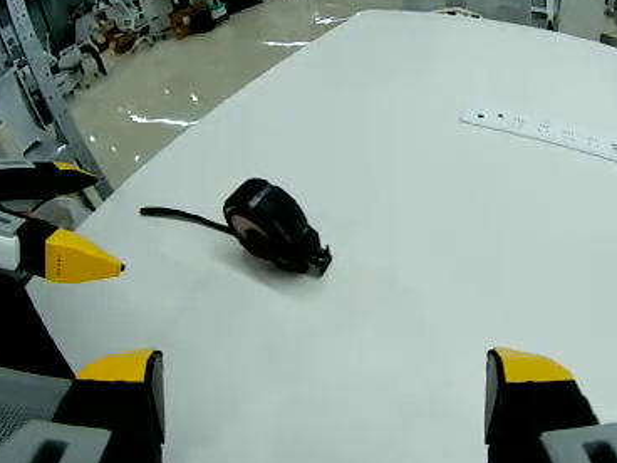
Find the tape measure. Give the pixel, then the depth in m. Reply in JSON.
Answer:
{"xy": [274, 223], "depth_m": 0.320}

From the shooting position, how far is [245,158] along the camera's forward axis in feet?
1.68

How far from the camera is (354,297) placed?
12.97 inches

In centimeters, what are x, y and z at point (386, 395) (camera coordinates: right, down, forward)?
(6.1, 13.4, 26.3)

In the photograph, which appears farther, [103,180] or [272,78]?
[103,180]

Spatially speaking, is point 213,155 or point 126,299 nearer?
point 126,299

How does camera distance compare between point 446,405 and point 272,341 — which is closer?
point 446,405

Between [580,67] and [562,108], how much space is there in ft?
0.79

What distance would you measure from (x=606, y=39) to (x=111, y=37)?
20.286ft

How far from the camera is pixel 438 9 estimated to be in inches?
36.43

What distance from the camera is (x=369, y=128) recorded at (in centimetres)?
50.9

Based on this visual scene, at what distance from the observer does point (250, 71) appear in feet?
9.10

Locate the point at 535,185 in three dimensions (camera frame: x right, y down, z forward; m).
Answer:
(0.279, -0.050, 0.371)

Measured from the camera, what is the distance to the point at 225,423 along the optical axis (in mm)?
268

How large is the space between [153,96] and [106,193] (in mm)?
2320

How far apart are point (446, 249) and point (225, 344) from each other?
0.24m

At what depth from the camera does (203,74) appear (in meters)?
2.94

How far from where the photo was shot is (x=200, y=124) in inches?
24.22
